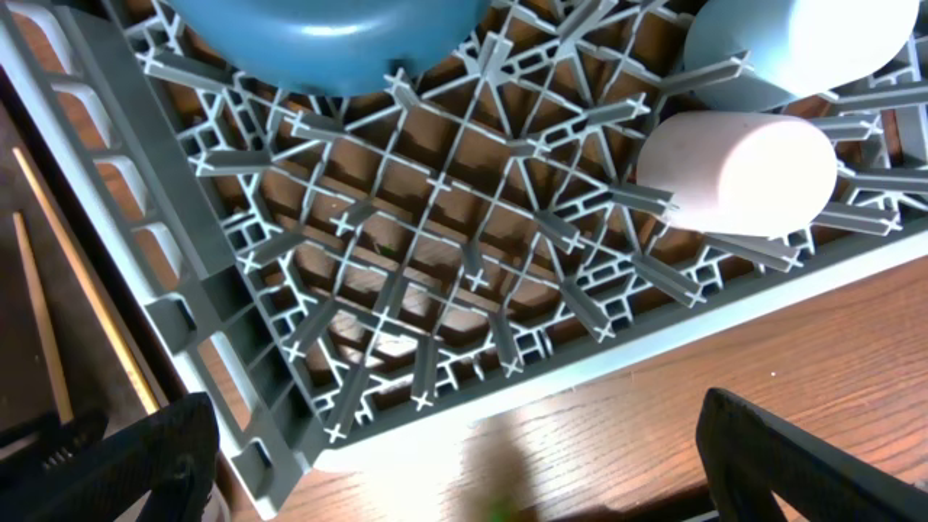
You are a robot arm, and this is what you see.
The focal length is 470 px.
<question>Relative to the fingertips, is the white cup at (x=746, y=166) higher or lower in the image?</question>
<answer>The white cup at (x=746, y=166) is higher in the image.</answer>
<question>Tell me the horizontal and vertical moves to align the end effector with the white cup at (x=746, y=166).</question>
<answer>I'd say 13.4 cm to the right and 2.0 cm up.</answer>
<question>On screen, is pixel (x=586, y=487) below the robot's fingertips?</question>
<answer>Yes.</answer>
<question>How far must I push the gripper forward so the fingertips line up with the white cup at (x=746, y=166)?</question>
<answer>Something like 14.8 cm.</answer>
